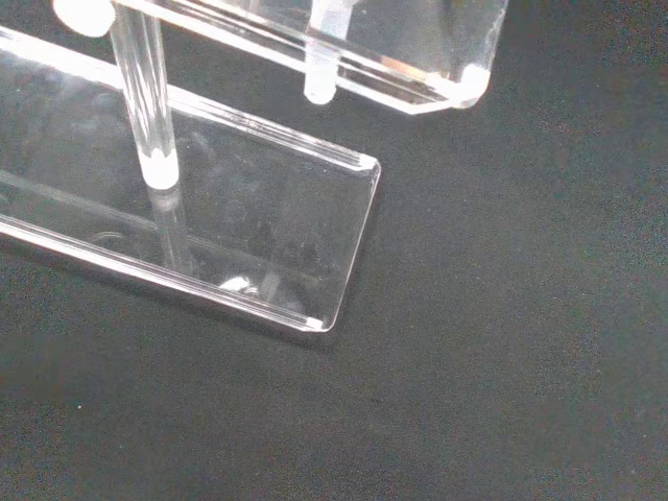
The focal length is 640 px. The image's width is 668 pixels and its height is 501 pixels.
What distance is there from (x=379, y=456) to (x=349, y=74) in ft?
0.625

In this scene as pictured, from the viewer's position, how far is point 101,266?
0.943 feet

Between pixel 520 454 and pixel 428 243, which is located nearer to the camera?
pixel 520 454

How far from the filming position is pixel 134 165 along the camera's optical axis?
30.5cm

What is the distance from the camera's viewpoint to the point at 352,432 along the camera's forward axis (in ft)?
0.924

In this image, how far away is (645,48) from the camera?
393 mm

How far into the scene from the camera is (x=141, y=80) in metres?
0.226

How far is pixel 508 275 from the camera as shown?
0.323 meters

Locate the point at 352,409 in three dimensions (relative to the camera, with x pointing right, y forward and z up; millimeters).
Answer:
(7, 285, -71)

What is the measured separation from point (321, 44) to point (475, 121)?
23.0 centimetres

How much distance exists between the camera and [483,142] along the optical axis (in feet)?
1.142

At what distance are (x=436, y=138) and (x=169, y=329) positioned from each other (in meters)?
0.171

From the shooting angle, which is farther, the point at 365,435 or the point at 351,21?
the point at 365,435

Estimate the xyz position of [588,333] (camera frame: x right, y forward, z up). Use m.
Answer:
(0.125, 0.319, -0.041)

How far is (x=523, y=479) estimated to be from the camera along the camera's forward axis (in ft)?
0.944

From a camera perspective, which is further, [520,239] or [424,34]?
[520,239]

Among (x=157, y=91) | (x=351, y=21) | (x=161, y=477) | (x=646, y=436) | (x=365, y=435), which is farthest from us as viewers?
(x=646, y=436)

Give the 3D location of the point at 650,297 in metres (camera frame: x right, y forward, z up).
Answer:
(0.162, 0.332, -0.024)

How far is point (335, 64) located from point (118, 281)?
18.5 centimetres

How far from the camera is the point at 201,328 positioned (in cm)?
28.6

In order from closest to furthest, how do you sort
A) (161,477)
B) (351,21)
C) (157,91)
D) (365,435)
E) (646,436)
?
(351,21) → (157,91) → (161,477) → (365,435) → (646,436)

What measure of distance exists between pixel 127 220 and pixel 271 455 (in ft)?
0.409

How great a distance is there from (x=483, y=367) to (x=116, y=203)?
18.9cm
